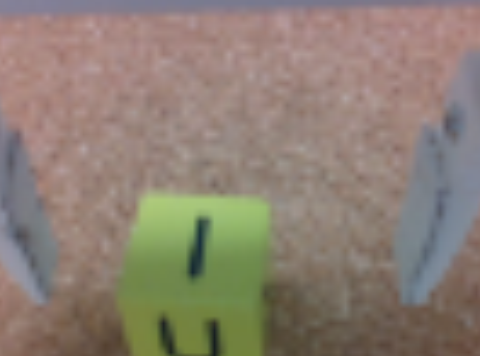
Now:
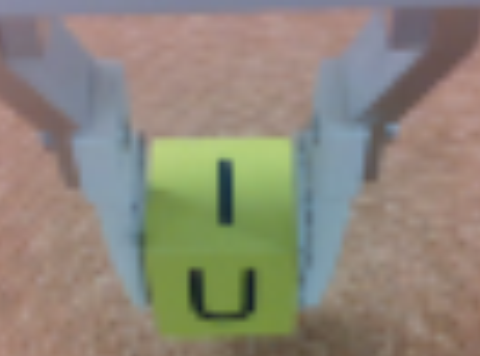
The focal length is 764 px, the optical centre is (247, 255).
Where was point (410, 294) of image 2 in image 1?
[340, 235]
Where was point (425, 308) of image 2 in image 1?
[359, 244]
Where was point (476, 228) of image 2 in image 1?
[367, 161]
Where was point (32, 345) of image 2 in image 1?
out of view
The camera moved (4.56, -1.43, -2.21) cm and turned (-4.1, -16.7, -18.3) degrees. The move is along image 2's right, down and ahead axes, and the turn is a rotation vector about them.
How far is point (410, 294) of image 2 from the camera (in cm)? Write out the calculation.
Same point in image 1: (340, 235)
Lens distortion: small
With the camera's turn undone = (340, 235) rotated by (4.1, 16.7, 18.3) degrees = (589, 247)
Shift in x = 589 − 410 = 179 px
Pixels from centre = 589 − 247 = 342 px
Depth = (focal length × move right − pixels from centre × move ahead) / shift = (764 × 4.56 − 342 × (-2.21)) / 179 = (3483.84 − (-755.82)) / 179 = 4239.66 / 179 = 23.7 cm
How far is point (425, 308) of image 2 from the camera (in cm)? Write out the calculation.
Same point in image 1: (359, 244)
Lens distortion: small
With the camera's turn undone = (359, 244) rotated by (4.1, 16.7, 18.3) degrees = (607, 263)
Shift in x = 607 − 425 = 182 px
Pixels from centre = 607 − 247 = 360 px
Depth = (focal length × move right − pixels from centre × move ahead) / shift = (764 × 4.56 − 360 × (-2.21)) / 182 = (3483.84 − (-795.6)) / 182 = 4279.44 / 182 = 23.5 cm
